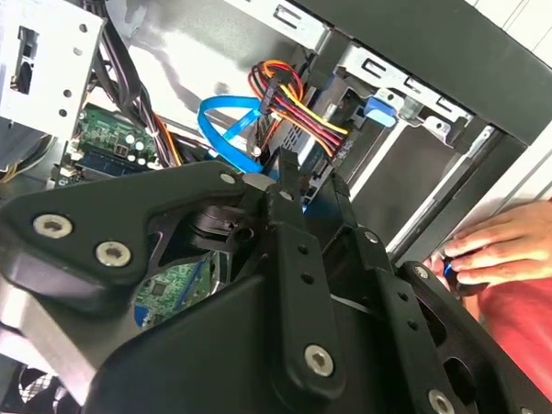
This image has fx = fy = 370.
Q1. Distance, the spot at pixel <207, 33> to the red garment at <540, 324>? Use meters. Just the number.
A1. 0.676

Q2. What depth would a depth sensor at the camera report for the red garment at <540, 324>? Use meters. Just the number.
A2. 0.599

Q3. Depth of the spot at pixel <244, 137> from the viewer? Use meters. Just the number.
A3. 0.344

Q4. Compute the depth of the spot at pixel <207, 33> in camera coordinates. Use meters. Just the number.
A4. 0.306

Q5. I'd like the distance from the camera to the spot at pixel <99, 334>. Use meters. Just the number.
A5. 0.067

